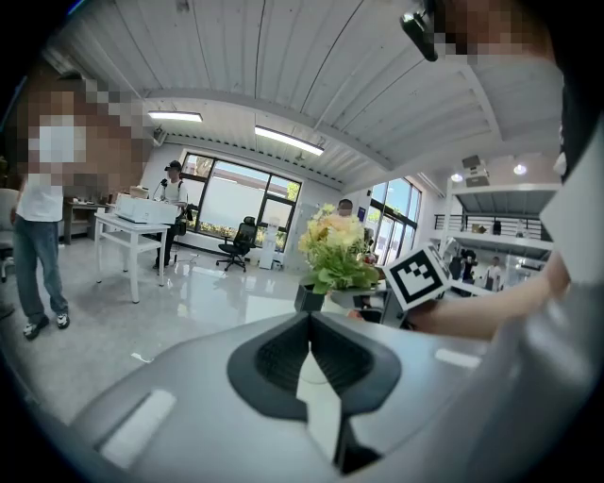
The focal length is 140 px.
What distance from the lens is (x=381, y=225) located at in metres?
4.80

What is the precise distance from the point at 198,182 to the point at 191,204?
0.63 metres

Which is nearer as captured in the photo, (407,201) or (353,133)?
(353,133)

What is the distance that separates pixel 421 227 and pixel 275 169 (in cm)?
586.0

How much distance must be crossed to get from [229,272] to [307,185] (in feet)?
9.67

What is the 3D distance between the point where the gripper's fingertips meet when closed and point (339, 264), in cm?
13.6

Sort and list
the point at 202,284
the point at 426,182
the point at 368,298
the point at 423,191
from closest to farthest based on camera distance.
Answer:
the point at 368,298, the point at 202,284, the point at 426,182, the point at 423,191

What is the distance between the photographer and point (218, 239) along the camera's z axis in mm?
3346

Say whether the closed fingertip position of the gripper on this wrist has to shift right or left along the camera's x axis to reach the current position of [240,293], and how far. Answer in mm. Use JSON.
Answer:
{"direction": "left", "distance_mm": 946}

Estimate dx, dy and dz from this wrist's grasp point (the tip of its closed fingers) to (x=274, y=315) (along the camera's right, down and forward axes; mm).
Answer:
(-119, 215, 363)

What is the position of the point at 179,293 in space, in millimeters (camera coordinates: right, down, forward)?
(-1554, 656, 1374)

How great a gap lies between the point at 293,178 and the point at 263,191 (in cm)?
89.5

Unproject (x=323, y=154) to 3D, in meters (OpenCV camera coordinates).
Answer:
(0.390, -1.868, 2.765)

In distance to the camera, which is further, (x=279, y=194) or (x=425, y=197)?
(x=425, y=197)

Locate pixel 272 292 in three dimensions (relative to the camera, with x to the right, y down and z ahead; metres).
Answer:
(-0.533, 0.846, 2.214)

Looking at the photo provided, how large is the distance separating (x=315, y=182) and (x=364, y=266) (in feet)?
13.26

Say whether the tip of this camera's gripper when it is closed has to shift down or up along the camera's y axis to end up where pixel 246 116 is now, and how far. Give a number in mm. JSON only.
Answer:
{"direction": "up", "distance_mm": 2237}

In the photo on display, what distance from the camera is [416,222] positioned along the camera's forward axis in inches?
199.24

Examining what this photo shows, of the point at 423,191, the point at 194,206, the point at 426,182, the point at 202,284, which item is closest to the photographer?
the point at 202,284

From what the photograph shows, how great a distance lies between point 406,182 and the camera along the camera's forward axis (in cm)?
483.9

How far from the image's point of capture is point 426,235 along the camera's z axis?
16.117ft

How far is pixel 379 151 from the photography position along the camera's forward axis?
2.12m

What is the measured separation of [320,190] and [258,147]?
2.00 m

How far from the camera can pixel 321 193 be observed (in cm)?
396.0

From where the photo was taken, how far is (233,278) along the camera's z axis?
2303 millimetres

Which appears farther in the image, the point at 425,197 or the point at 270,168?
the point at 425,197

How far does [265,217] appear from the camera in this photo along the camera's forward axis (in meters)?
3.85
